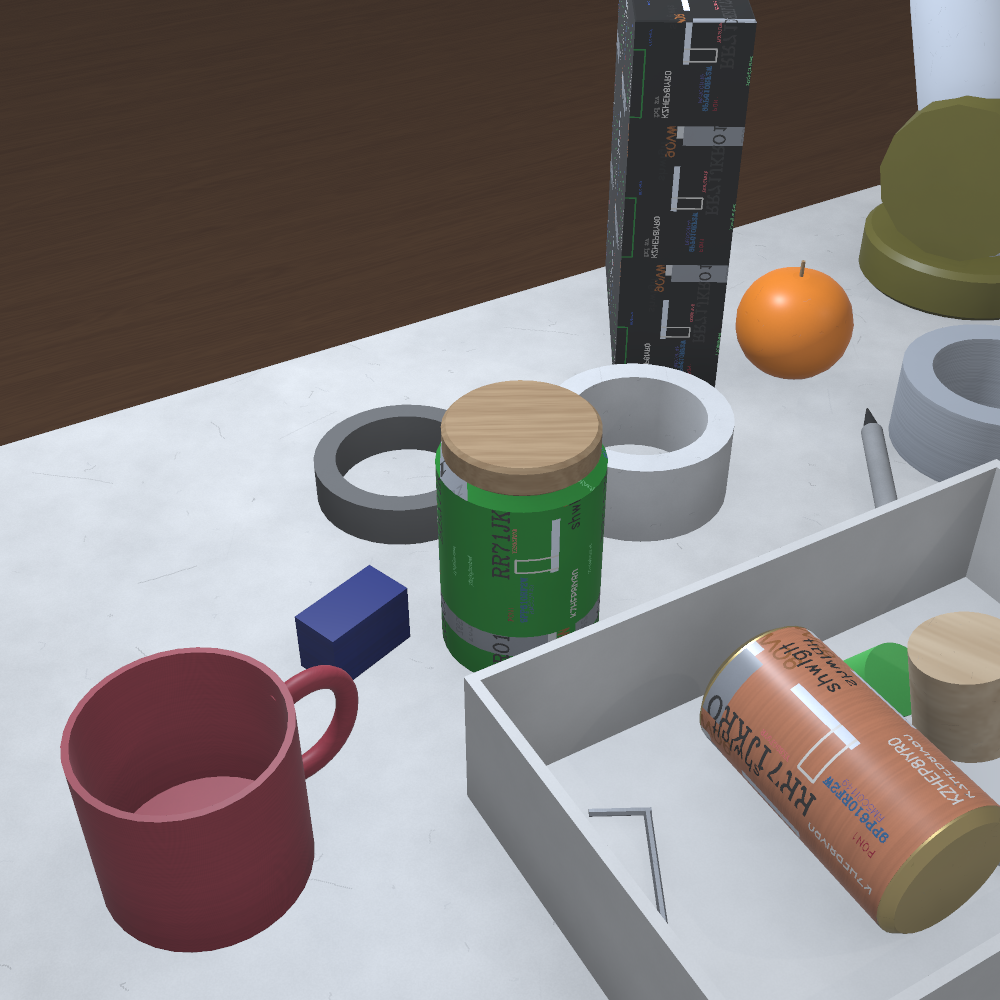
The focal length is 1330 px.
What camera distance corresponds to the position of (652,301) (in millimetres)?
808

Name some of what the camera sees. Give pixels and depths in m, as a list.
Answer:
- box [675, 177]: 0.758 m
- can [852, 779]: 0.518 m

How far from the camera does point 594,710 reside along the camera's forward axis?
59.6 cm

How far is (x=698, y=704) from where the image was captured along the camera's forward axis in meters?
0.630

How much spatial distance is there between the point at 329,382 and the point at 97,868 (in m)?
0.400

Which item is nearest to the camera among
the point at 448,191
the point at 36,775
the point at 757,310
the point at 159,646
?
the point at 36,775

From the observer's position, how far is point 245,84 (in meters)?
3.289

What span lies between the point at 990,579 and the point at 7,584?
0.511 m

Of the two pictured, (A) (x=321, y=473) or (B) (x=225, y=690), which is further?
(A) (x=321, y=473)

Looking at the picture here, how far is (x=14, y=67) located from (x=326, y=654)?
10.517ft

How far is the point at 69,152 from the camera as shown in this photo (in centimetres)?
297.5

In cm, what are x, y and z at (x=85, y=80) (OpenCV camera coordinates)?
(-103.0, -104.2, 331.3)

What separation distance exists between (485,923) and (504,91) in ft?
9.669

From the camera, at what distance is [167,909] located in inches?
20.19

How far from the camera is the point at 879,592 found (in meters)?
0.664

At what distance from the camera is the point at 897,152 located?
877 mm

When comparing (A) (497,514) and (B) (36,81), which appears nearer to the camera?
(A) (497,514)

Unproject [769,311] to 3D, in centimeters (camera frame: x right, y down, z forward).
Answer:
(16.5, -11.5, 81.4)
